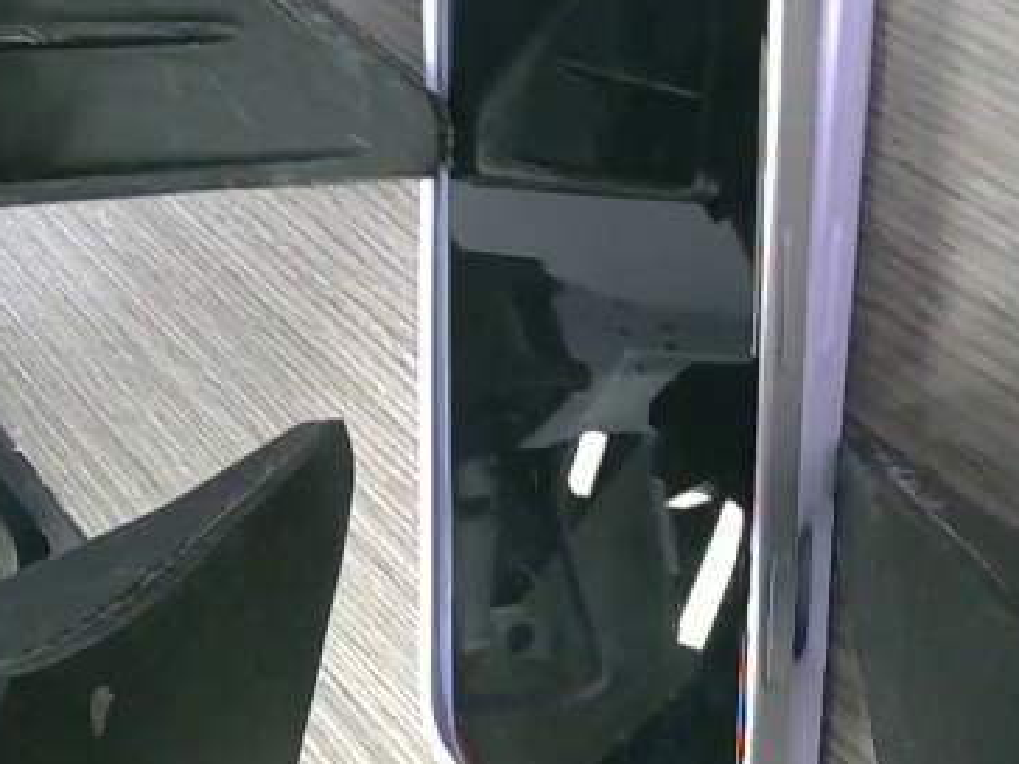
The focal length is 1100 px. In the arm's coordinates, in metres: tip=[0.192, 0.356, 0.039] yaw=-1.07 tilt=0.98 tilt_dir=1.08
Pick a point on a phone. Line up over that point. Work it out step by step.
Phone: pixel (603, 365)
Going straight down, the gripper lands at: (623, 456)
Offset right in the image ≈ -0.004 m
Offset up in the image ≈ 0.013 m
Image right, in the arm's axes = (cos(yaw), sin(yaw)) = (cos(-1.07), sin(-1.07)) = (0.480, -0.877)
Image up, in the arm's axes = (-sin(yaw), cos(yaw)) = (0.877, 0.480)
Move = offset right × image right + offset up × image up = -0.004 × (0.480, -0.877) + 0.013 × (0.877, 0.480) = (0.009, 0.010) m
Target = tip + move = (0.192, 0.356) + (0.009, 0.010) = (0.201, 0.366) m
Distance to move = √(0.009² + 0.010²) = 0.013 m
Lined up already (within 0.02 m)? 0.013 < 0.02, so yes
